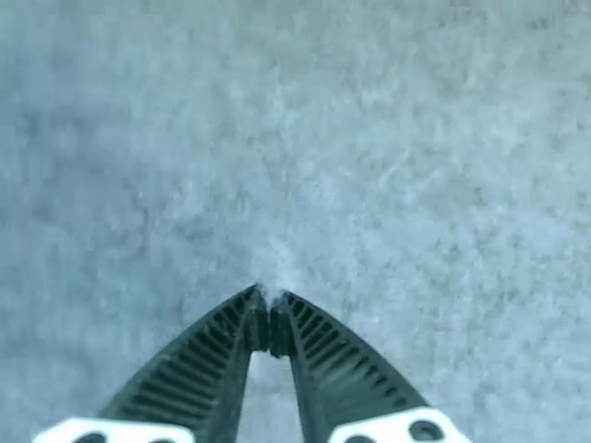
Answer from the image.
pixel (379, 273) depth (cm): 17.5
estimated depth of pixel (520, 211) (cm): 18.7
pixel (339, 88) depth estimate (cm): 18.9
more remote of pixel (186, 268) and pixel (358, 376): pixel (186, 268)
